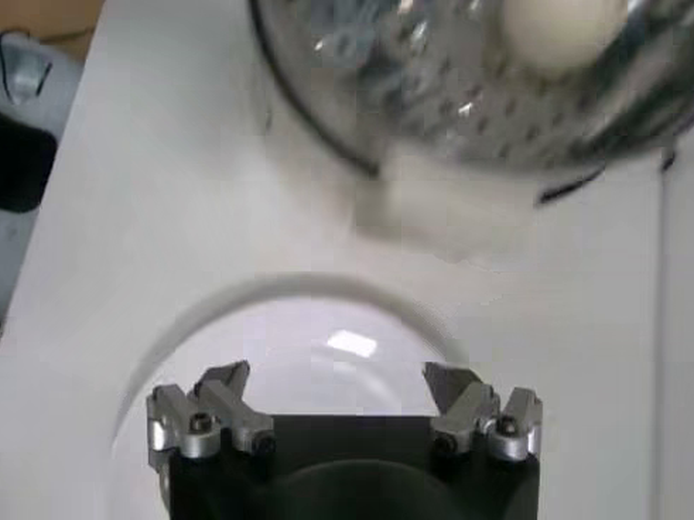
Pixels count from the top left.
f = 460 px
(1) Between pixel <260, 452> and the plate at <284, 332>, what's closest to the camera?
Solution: Should be pixel <260, 452>.
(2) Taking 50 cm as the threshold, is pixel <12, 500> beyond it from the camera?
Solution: No.
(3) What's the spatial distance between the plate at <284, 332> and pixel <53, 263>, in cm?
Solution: Looks like 18.9 cm.
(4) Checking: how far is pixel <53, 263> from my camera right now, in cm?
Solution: 34.5 cm or so.
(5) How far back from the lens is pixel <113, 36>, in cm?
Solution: Depth: 38.0 cm.
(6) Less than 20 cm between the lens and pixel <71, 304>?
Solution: No.
